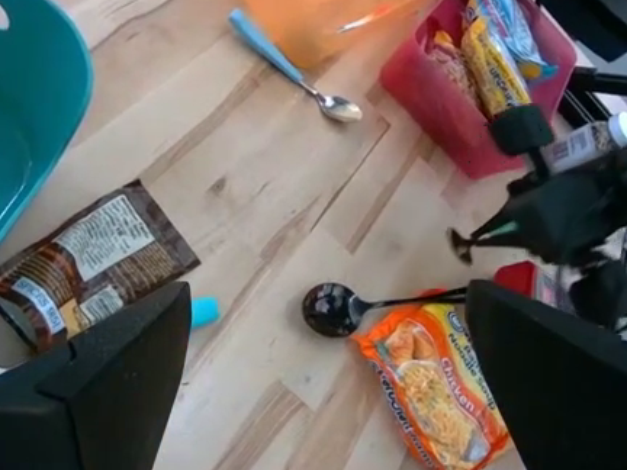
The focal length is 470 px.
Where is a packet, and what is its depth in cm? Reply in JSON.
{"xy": [115, 254], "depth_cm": 31.5}
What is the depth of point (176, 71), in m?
0.395
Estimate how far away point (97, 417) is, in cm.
6.6
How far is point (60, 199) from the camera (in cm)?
31.8
